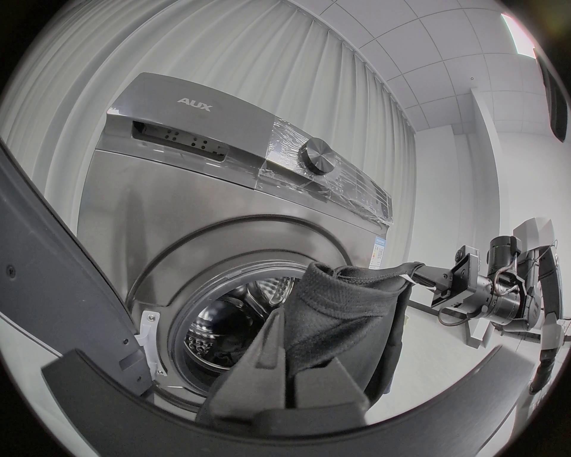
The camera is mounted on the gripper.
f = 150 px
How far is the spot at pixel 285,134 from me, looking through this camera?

about 20.3 cm

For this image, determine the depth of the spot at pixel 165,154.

about 13.5 cm

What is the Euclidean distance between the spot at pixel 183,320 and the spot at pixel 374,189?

about 43.2 cm

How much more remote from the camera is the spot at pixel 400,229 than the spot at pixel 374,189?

about 132.8 cm

